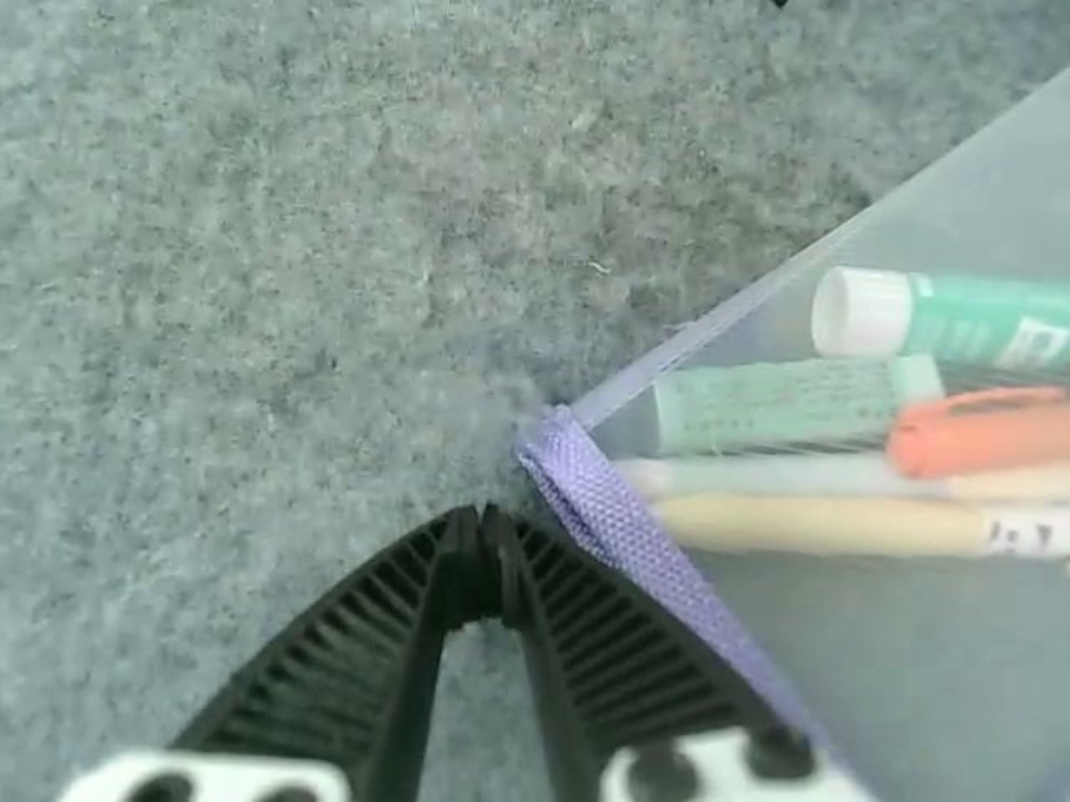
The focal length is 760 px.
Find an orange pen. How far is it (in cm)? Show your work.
Pixel: (980, 433)
Edges: (974, 392), (983, 472)
Span in the image = sqrt((983 - 974)^2 + (472 - 392)^2) = 81 px
Actual span: about 1.6 cm
Distance = focal length * actual span / span in the image = 760 * 1.6 / 81 = 15.0 cm
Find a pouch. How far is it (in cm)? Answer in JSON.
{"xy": [582, 487], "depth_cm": 13.5}
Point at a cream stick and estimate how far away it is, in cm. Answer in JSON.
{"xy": [820, 525], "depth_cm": 14.9}
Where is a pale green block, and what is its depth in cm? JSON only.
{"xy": [779, 410], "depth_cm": 15.4}
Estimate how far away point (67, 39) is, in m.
0.164
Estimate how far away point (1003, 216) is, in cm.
16.5
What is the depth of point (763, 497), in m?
0.149
